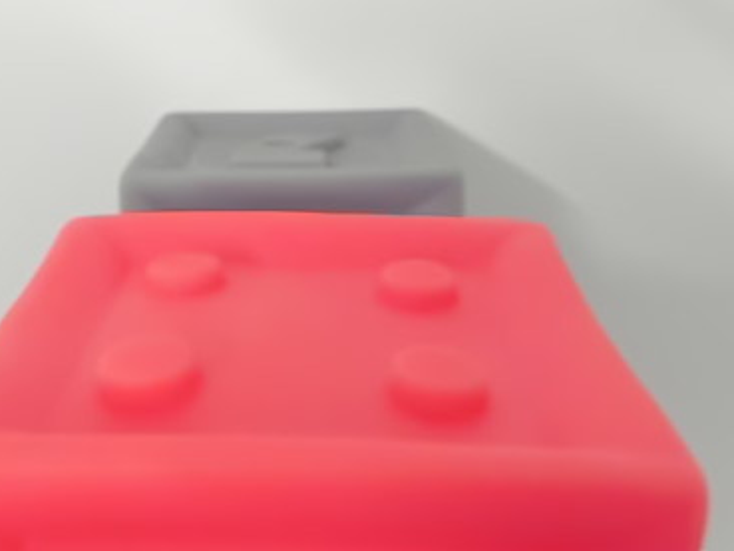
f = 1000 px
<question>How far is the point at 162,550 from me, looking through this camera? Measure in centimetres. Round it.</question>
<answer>The point at 162,550 sits about 7 cm away.</answer>
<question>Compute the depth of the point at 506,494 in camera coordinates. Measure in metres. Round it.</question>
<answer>It's 0.07 m away.</answer>
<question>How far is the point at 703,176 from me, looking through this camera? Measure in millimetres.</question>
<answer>Around 214 mm.</answer>
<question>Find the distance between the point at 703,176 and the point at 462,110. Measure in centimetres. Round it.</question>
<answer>Looks like 5 cm.</answer>
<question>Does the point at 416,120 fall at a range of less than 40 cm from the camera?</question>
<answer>Yes</answer>
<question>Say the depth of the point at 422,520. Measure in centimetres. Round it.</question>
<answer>7 cm or so.</answer>
